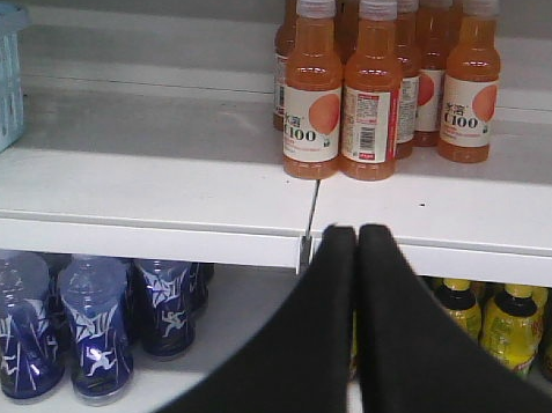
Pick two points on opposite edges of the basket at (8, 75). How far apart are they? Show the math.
Physical size ≈ 15.9 cm
Opposite edges: (8, 4), (8, 146)
Size in pixels = 146 − 4 = 142 px
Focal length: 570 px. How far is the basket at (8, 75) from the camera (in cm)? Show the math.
Depth = focal length × physical size / size in pixels = 570 × 15.9 / 142 = 63.8 cm
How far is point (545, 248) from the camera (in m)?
0.535
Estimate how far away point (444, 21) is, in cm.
69.0
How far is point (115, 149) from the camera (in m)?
0.672
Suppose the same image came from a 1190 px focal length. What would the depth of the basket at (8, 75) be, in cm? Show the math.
Depth = focal length × physical size / size in pixels = 1190 × 15.9 / 142 = 133.2 cm
